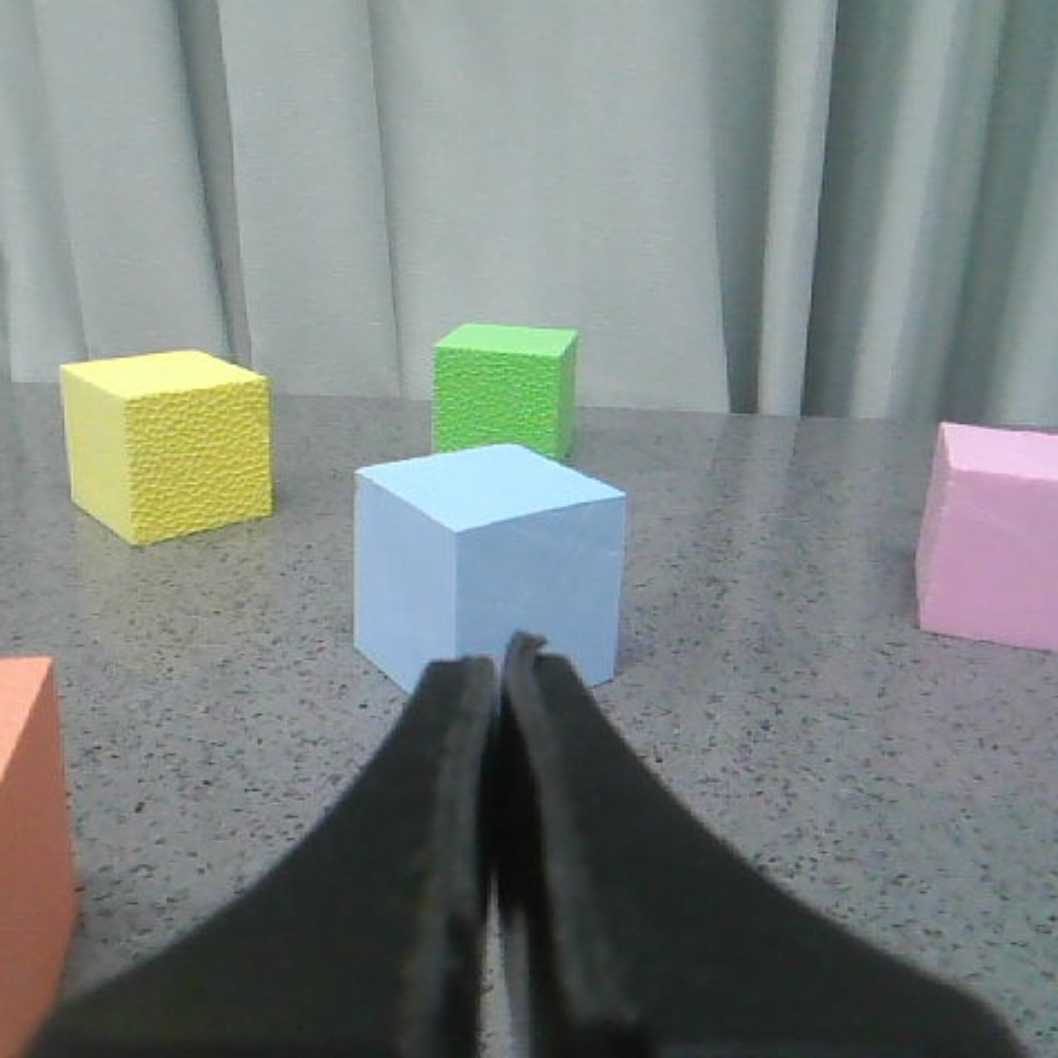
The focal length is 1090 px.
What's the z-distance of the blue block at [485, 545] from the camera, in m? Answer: 0.292
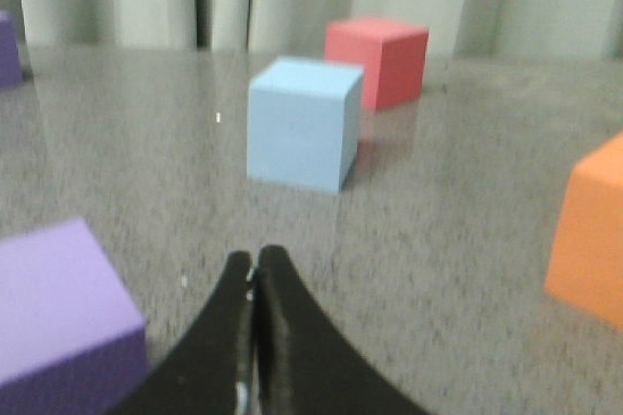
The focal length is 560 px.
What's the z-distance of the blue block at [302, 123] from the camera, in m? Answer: 0.332
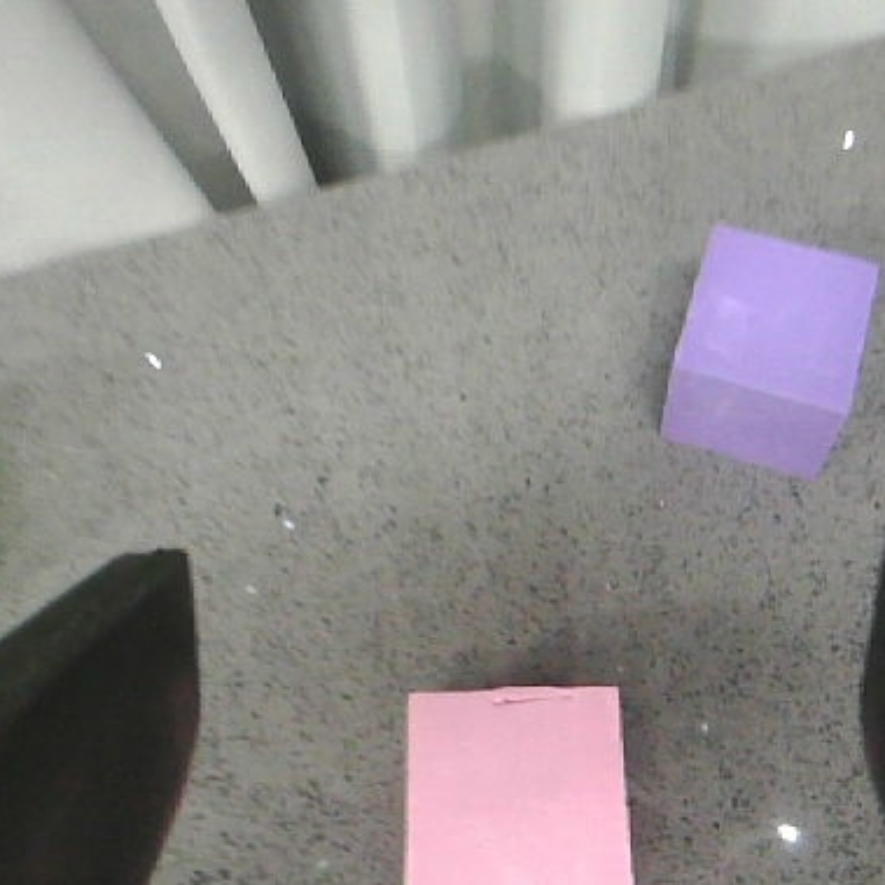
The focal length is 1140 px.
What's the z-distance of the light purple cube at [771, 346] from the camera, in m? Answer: 0.379
